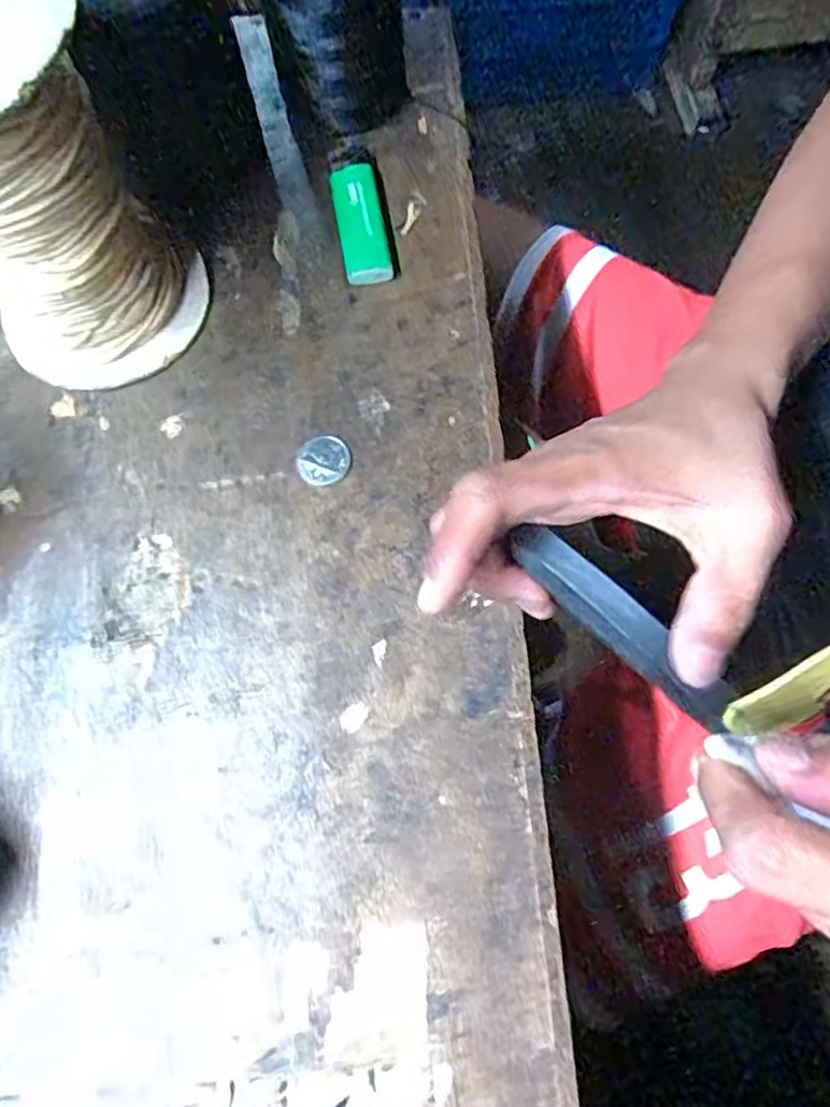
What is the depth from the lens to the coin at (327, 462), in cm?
32.6
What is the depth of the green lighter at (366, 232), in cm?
36.5
